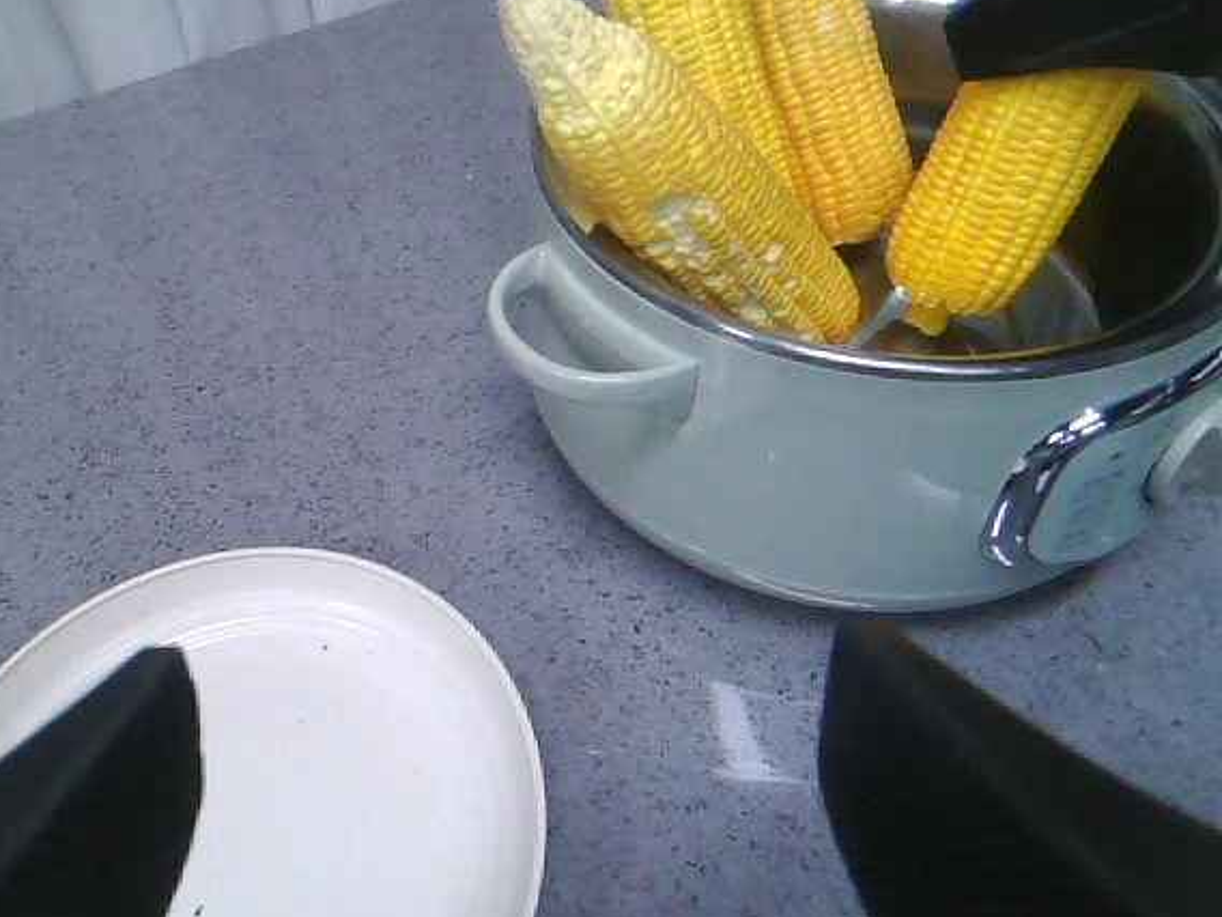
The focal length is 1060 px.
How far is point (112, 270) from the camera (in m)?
0.54
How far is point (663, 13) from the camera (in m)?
0.37
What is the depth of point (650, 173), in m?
0.30
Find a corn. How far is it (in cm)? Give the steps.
Position in the image: (665, 168)
Endpoints: (610, 227), (724, 117)
Apparent size = √((724 − 610)² + (227 − 117)²) = 158 px
True size ≈ 4.5 cm
Distance = focal length × true size / apparent size = 1060 × 4.5 / 158 = 30.2 cm
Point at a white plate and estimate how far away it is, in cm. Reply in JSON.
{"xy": [364, 864], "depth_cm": 33.3}
